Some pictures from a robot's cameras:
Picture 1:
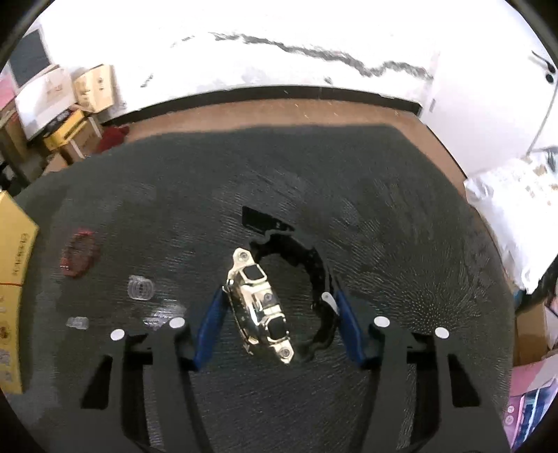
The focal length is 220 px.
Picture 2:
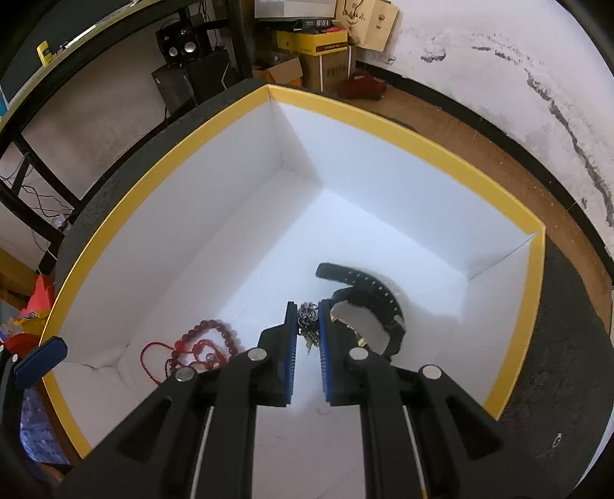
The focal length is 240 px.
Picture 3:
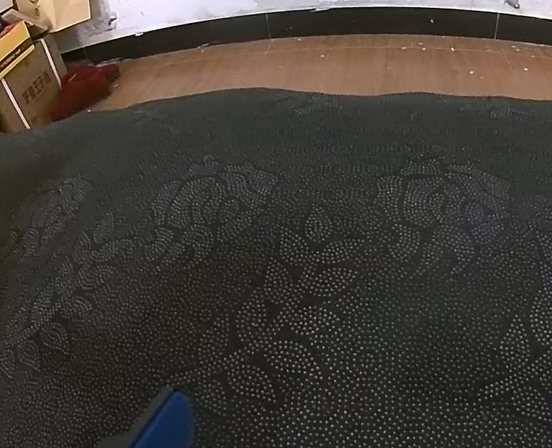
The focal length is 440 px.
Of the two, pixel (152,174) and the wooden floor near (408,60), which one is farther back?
the wooden floor near (408,60)
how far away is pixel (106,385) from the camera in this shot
~23.4 cm
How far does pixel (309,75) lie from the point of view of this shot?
~128.8 cm
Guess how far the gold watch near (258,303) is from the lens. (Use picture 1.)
~8.5 cm
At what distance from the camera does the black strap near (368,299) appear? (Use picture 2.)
~16.9 cm
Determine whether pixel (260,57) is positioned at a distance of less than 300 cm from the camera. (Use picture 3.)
yes
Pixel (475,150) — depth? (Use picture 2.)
~90.8 cm
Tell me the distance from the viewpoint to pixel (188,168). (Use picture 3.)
~34.6 cm
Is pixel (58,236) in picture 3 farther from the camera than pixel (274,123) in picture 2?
yes
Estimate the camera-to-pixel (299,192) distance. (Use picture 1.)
~20.2 cm
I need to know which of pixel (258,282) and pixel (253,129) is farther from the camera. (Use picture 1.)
pixel (253,129)
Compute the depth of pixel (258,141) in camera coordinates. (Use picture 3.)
~35.3 cm
